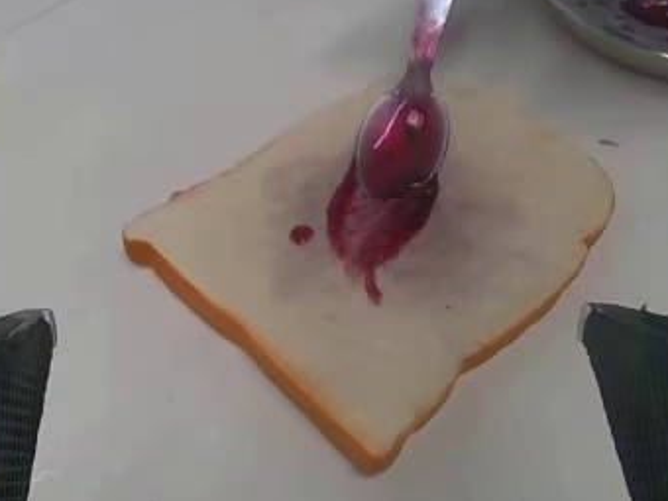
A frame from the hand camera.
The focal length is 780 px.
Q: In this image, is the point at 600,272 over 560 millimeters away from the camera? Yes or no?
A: No
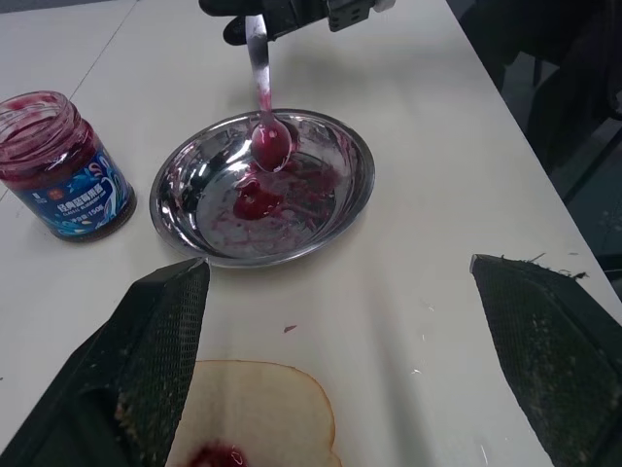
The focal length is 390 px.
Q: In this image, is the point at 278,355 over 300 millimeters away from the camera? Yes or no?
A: No
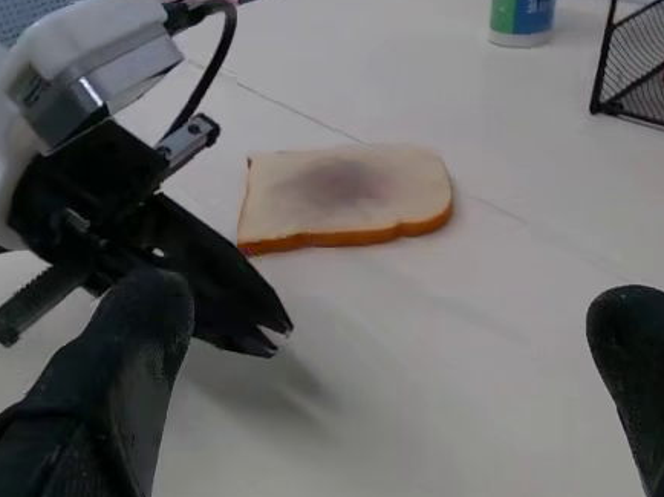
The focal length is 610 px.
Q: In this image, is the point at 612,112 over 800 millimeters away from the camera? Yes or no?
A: No
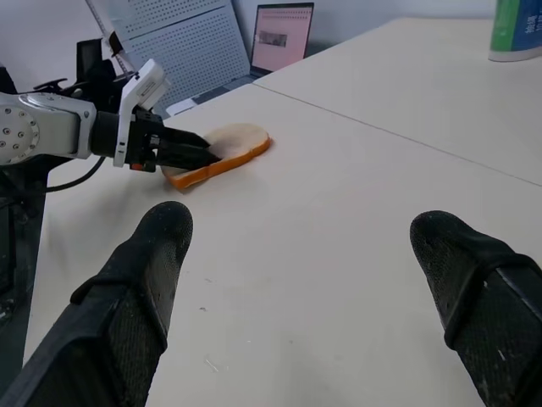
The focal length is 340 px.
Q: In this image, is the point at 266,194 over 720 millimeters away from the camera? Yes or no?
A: No
